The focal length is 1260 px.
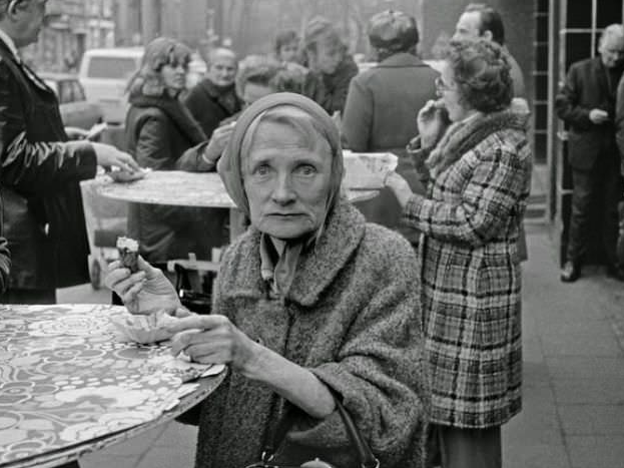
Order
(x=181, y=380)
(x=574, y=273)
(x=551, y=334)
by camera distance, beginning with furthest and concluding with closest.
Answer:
1. (x=574, y=273)
2. (x=551, y=334)
3. (x=181, y=380)

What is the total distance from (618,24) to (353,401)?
7962mm

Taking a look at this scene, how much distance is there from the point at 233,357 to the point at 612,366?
516cm

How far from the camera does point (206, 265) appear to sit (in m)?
7.13

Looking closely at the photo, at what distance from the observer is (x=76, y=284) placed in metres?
5.19

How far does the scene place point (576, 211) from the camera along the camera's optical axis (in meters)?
9.89

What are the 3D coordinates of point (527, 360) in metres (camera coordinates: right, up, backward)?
(1.28, -0.75, -7.51)

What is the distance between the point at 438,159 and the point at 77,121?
19.4 m

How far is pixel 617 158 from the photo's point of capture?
985 centimetres

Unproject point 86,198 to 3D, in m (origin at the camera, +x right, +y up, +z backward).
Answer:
(-1.70, 0.26, -9.47)

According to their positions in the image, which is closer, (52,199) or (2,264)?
(2,264)

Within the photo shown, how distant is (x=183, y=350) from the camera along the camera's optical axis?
2593 mm

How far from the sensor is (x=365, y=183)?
203 inches

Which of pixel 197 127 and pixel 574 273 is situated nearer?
pixel 197 127

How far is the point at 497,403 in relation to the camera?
469 cm

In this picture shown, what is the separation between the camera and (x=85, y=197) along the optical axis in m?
9.57

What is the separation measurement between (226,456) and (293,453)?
19cm

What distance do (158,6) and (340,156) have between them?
29.3 meters

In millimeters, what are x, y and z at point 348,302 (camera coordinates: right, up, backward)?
(79, -150, -2772)

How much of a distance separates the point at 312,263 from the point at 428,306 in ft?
6.55

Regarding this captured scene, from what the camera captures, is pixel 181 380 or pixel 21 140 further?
pixel 21 140

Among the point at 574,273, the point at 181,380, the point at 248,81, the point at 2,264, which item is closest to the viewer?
the point at 181,380

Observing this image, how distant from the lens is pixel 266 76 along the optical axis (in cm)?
676
